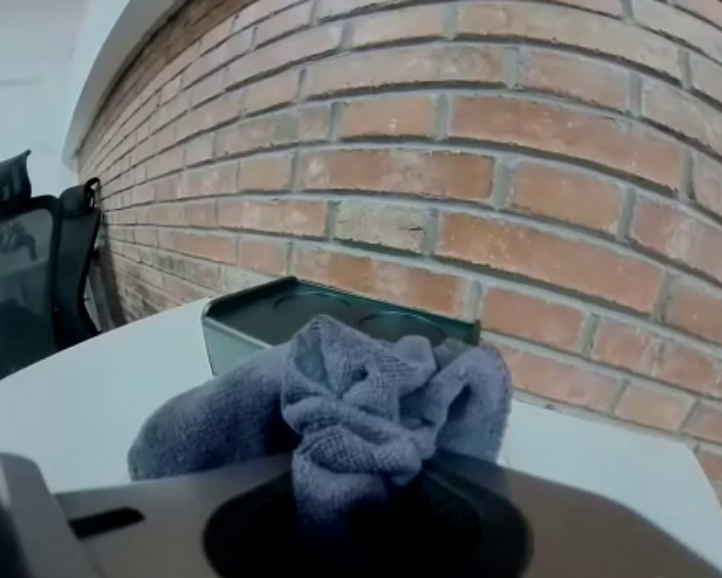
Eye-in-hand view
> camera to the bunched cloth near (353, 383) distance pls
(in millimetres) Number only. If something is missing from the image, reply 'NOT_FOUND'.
83
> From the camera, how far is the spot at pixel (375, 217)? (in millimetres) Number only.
275
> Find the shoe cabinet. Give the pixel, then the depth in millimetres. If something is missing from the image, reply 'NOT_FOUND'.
NOT_FOUND
